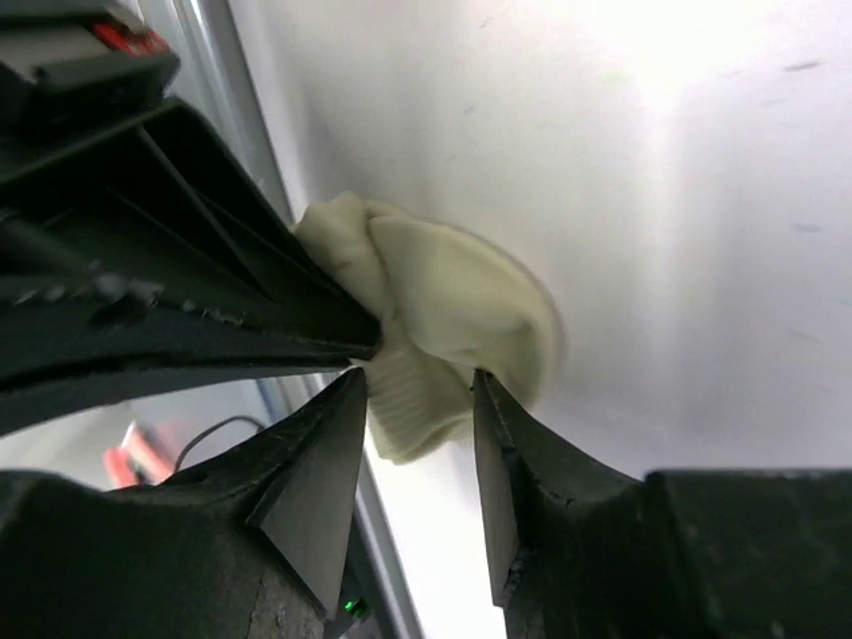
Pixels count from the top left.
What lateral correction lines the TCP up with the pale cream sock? 0.4 inches right.
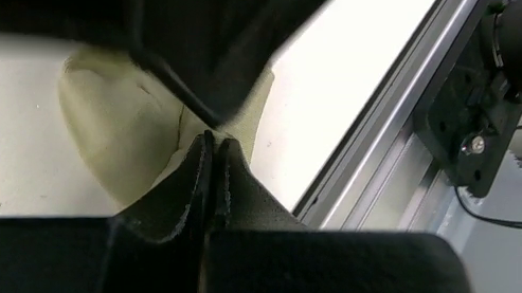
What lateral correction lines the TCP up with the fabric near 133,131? 1.2 inches left.
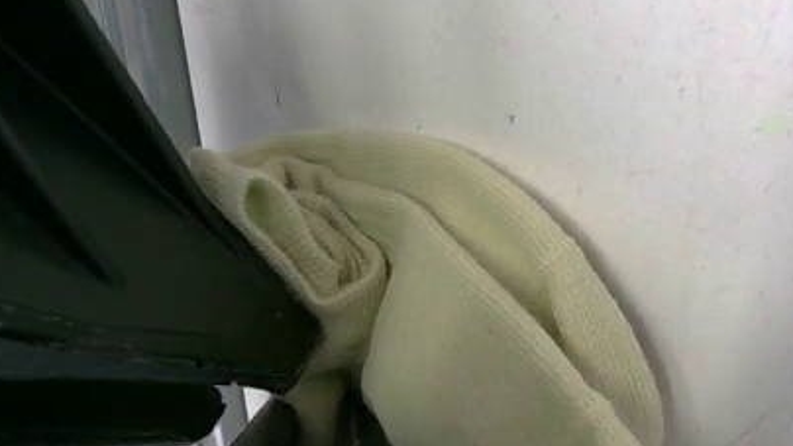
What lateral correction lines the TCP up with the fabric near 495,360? 1.0 inches right.
